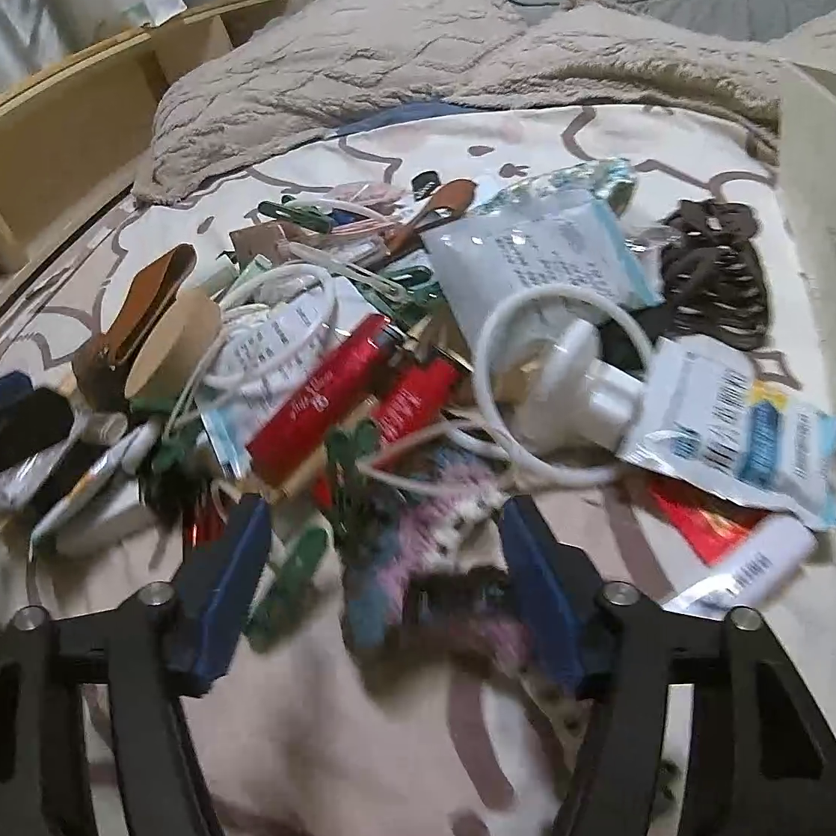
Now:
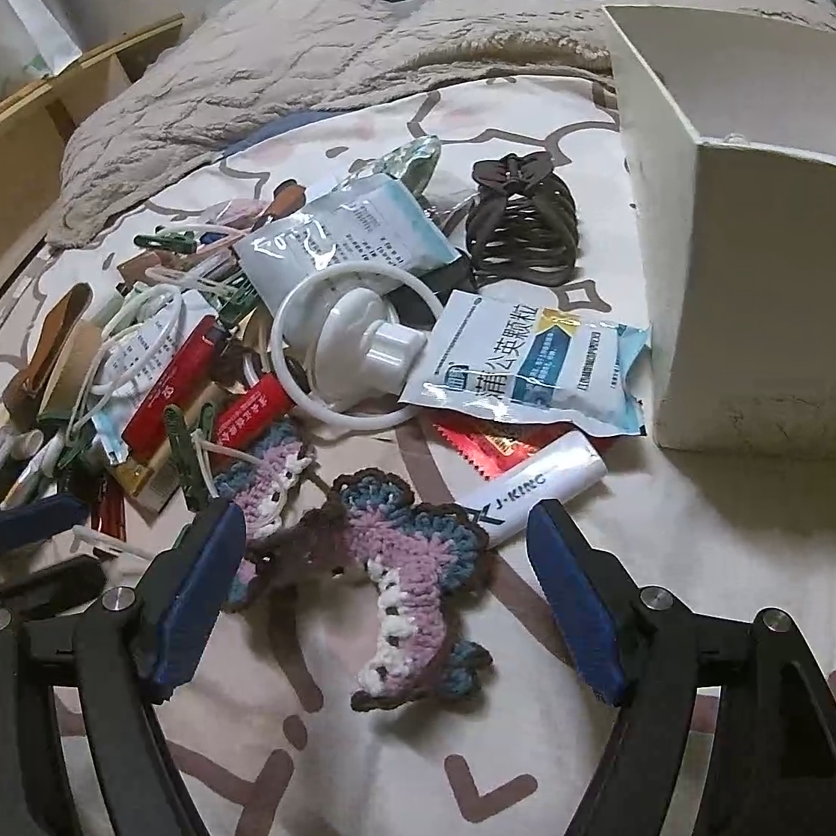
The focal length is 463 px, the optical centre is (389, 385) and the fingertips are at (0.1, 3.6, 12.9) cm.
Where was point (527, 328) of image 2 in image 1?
[741, 398]
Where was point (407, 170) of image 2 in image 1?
[611, 192]
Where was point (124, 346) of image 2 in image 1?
[252, 331]
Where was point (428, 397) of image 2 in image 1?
[652, 460]
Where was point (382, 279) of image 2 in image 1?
[591, 310]
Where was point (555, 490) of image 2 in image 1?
[773, 581]
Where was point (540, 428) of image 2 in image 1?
[759, 511]
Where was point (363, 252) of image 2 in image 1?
[571, 275]
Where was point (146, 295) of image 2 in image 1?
[279, 273]
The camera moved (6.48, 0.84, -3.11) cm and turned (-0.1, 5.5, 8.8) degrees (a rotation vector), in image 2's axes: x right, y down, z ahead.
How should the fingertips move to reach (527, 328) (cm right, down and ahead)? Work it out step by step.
Same point in image 1: (741, 398)
Lens distortion: too large to triangulate
Estimated depth ≈ 18.5 cm
Right of the camera ≈ 5.7 cm
Down from the camera ≈ -2.3 cm
Offset = (right, down, depth) - fingertips = (5.7, -2.3, 18.5) - (0.1, 3.6, 12.9) = (5.6, -5.9, 5.6) cm
Between the fingers? no
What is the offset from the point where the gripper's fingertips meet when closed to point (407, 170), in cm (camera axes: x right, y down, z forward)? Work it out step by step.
Same point in image 1: (611, 192)
Lens distortion: too large to triangulate
Estimated depth ≈ 23.9 cm
Right of the camera ≈ 1.1 cm
Down from the camera ≈ -12.0 cm
Offset = (right, down, depth) - fingertips = (1.1, -12.0, 23.9) - (0.1, 3.6, 12.9) = (1.0, -15.6, 11.0) cm
Between the fingers? no
